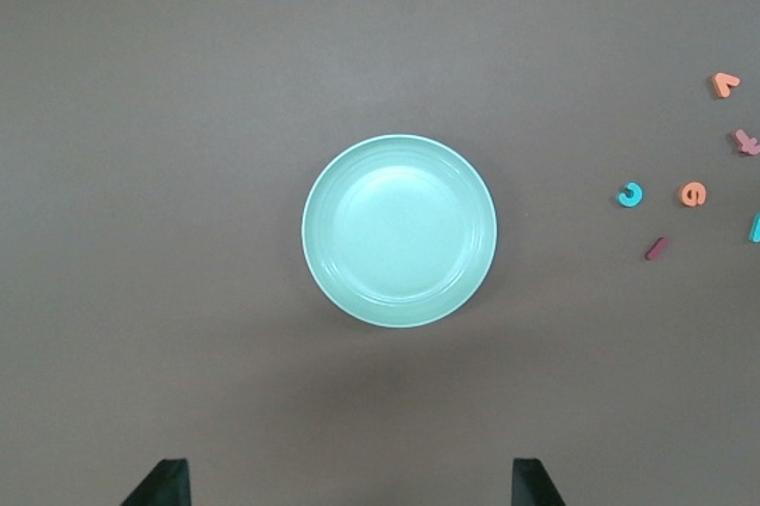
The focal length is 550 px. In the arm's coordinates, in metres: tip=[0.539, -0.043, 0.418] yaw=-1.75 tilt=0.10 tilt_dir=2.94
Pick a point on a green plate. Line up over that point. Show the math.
Green plate: pixel (400, 212)
Spot straight below the gripper: (378, 248)
Error right in the picture ≈ 0.024 m
Error up in the picture ≈ 0.038 m
Picture right, in the arm's axes = (cos(yaw), sin(yaw)) = (cos(-1.75), sin(-1.75)) = (-0.178, -0.984)
Picture up, in the arm's axes = (-sin(yaw), cos(yaw)) = (0.984, -0.178)
Move = error right × picture right + error up × picture up = 0.024 × (-0.178, -0.984) + 0.038 × (0.984, -0.178) = (0.033, -0.030) m
Goal = tip + move = (0.539, -0.043) + (0.033, -0.030) = (0.572, -0.073) m
Length of the move = √(0.033² + (-0.030)²) = 0.045 m
Lined up before moving (within 0.02 m)? 0.045 ≥ 0.02, so no
